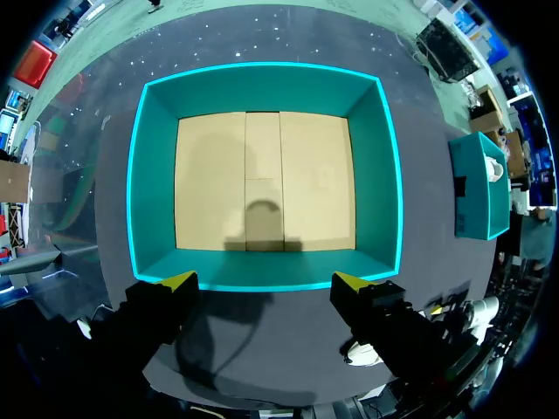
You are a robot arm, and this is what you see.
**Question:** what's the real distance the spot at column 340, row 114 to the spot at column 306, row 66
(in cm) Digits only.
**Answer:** 15.8

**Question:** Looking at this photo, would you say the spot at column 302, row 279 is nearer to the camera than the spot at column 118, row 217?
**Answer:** Yes.

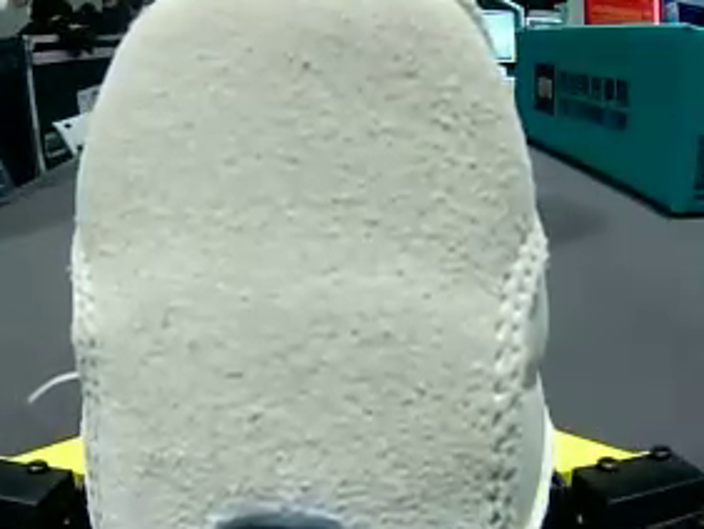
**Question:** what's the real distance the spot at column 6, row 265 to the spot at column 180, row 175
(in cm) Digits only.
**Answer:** 32.2

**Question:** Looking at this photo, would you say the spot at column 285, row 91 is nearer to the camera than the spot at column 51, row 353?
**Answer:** Yes.

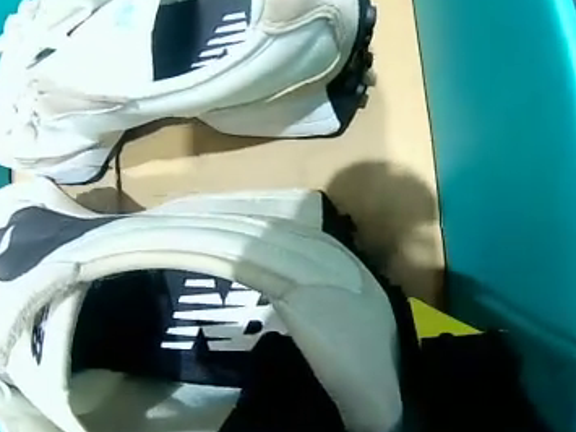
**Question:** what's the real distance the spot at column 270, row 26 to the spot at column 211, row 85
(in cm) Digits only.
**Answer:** 3.2

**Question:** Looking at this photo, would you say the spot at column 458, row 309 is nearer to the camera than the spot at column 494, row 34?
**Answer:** No.

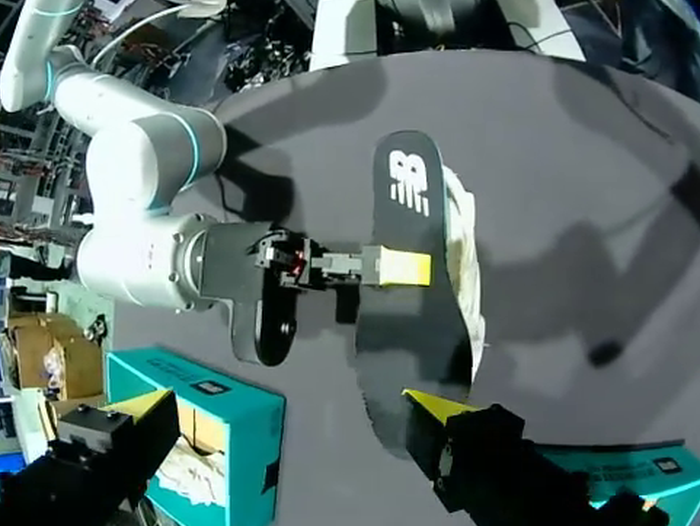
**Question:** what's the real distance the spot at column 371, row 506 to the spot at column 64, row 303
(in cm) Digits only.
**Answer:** 388.5

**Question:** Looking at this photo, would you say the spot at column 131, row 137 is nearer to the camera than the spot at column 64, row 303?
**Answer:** Yes.

